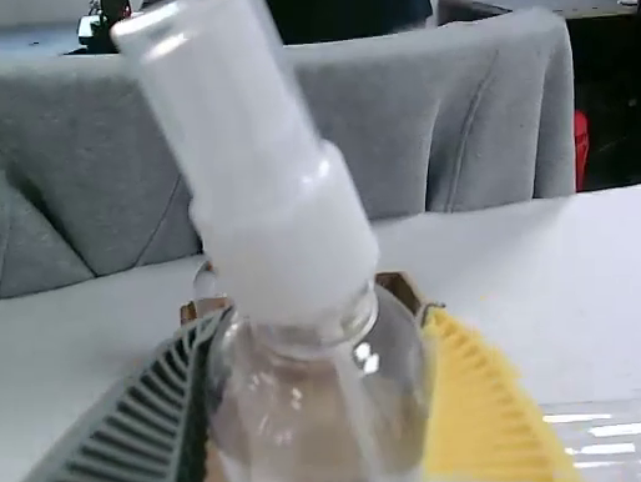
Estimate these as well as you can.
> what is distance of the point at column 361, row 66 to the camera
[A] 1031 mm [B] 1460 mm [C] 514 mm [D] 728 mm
C
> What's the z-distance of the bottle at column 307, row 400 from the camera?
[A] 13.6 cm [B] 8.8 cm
A
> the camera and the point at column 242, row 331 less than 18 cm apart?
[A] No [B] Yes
B
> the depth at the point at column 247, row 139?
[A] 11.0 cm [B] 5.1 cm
A
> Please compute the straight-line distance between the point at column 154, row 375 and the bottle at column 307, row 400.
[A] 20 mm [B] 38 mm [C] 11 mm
B
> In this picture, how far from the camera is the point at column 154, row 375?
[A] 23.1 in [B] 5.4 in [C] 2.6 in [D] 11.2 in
B
